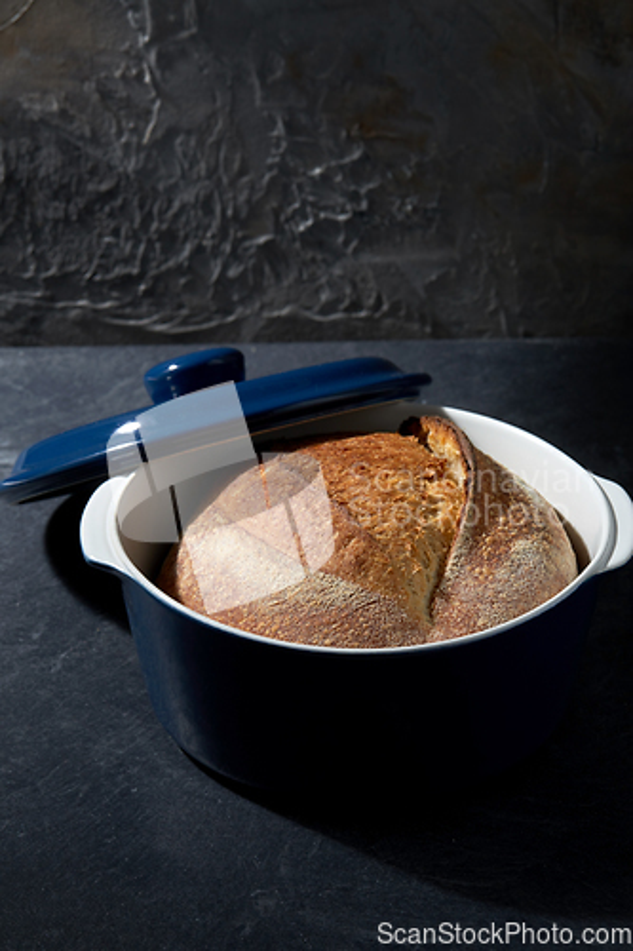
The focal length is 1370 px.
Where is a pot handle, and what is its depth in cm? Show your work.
Pixel: (99, 527)
Edge pixels: (99, 567), (101, 484)
Size in the image = sqrt((101 - 99)^2 + (567 - 484)^2) = 83 px
Real size ≈ 4.4 cm
Distance from the camera = focal length * real size / size in the image = 1370 * 4.4 / 83 = 72.6 cm
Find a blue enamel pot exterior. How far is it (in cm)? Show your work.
Pixel: (371, 689)
Edge pixels: (151, 697), (626, 560)
Size in the image = sqrt((626 - 151)^2 + (697 - 560)^2) = 494 px
Real size ≈ 24.4 cm
Distance from the camera = focal length * real size / size in the image = 1370 * 24.4 / 494 = 67.7 cm
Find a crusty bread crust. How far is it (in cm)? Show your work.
Pixel: (373, 543)
Edge pixels: (168, 558), (563, 531)
Size in the image = sqrt((563 - 168)^2 + (558 - 531)^2) = 396 px
Real size ≈ 20.8 cm
Distance from the camera = focal length * real size / size in the image = 1370 * 20.8 / 396 = 72.0 cm
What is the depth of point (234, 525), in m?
0.737
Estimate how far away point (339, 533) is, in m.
0.709
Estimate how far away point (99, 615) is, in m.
0.882
